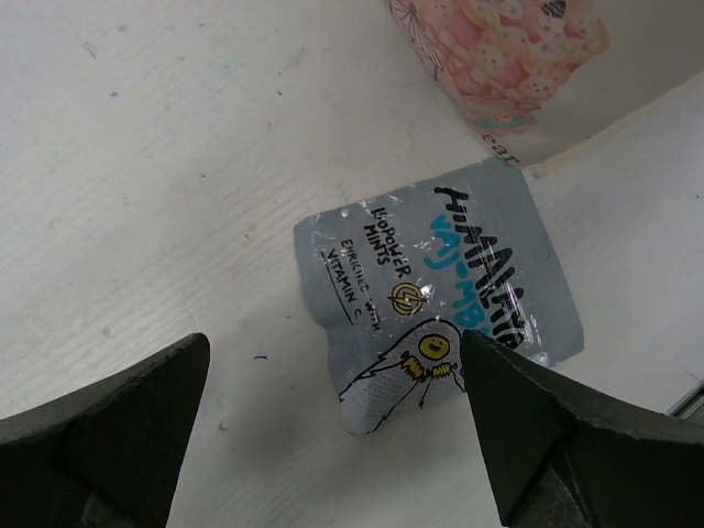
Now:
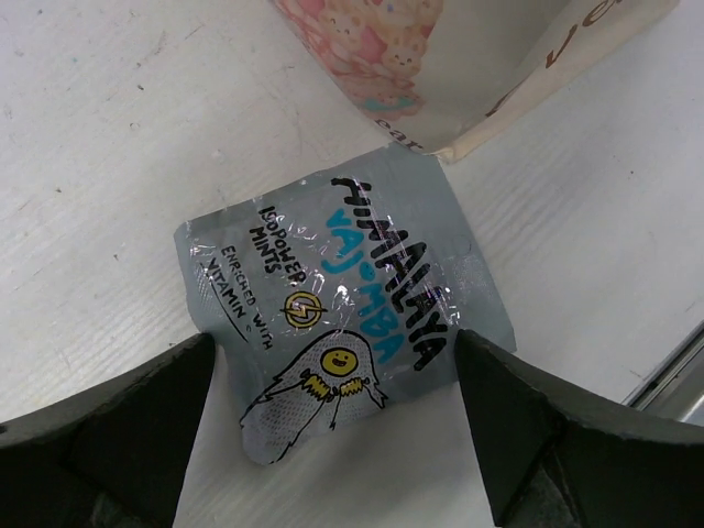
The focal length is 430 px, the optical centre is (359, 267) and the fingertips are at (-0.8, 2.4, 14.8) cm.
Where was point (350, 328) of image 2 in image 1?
[445, 317]
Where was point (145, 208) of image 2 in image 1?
[275, 196]
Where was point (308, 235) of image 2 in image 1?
[414, 235]
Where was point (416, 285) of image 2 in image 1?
[501, 285]
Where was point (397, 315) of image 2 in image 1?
[484, 310]
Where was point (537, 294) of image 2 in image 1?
[606, 299]
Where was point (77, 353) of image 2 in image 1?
[207, 317]
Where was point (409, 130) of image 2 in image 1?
[512, 146]
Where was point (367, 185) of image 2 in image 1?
[465, 195]
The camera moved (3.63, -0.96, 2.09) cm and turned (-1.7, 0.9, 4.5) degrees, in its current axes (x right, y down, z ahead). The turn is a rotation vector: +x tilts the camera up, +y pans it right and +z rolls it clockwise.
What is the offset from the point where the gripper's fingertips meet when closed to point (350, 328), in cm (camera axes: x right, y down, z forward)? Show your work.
Same point in image 1: (445, 317)
Lens distortion: small
With the camera's turn undone = (445, 317) rotated by (1.7, -0.9, -4.5) degrees = (441, 297)
Parallax in x = 441 - 350 = 91 px
Pixels from centre = 441 - 359 = 82 px
Depth = (focal length * move right - pixels from centre * move ahead) / parallax = (430 * 3.63 - 82 * 2.09) / 91 = (1560.9 - 171.38) / 91 = 1389.52 / 91 = 15.3 cm
Right of the camera = (x - centre x) * depth / focal length = (350 - 359) * 15.3 / 430 = -0.3 cm
Down from the camera = (y - centre y) * depth / focal length = (328 - 267) * 15.3 / 430 = 2.2 cm
From the fingertips = (right, down, depth) - fingertips = (-0.3, 2.2, 15.3) - (-0.8, 2.4, 14.8) = (0.5, -0.2, 0.5) cm
Between the fingers? maybe
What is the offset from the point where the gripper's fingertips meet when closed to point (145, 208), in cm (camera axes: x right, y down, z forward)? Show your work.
Same point in image 1: (275, 196)
Lens distortion: small
With the camera's turn undone = (275, 196) rotated by (1.7, -0.9, -4.5) degrees = (262, 190)
Parallax in x = 262 - 145 = 117 px
Pixels from centre = 262 - 359 = -97 px
Depth = (focal length * move right - pixels from centre * move ahead) / parallax = (430 * 3.63 - (-97) * 2.09) / 117 = (1560.9 - (-202.73)) / 117 = 1763.63 / 117 = 15.1 cm
Right of the camera = (x - centre x) * depth / focal length = (145 - 359) * 15.1 / 430 = -7.5 cm
Down from the camera = (y - centre y) * depth / focal length = (208 - 267) * 15.1 / 430 = -2.1 cm
From the fingertips = (right, down, depth) - fingertips = (-7.5, -2.1, 15.1) - (-0.8, 2.4, 14.8) = (-6.7, -4.5, 0.3) cm
Between the fingers? no
